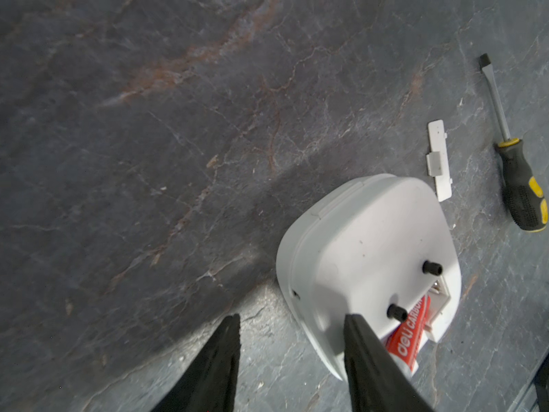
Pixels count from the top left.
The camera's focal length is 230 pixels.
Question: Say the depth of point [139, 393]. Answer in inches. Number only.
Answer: 4.2

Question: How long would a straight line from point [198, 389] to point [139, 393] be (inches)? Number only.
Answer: 2.5

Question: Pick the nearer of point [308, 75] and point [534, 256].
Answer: point [308, 75]

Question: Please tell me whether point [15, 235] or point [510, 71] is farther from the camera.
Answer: point [510, 71]

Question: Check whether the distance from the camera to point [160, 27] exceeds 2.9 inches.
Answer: Yep.

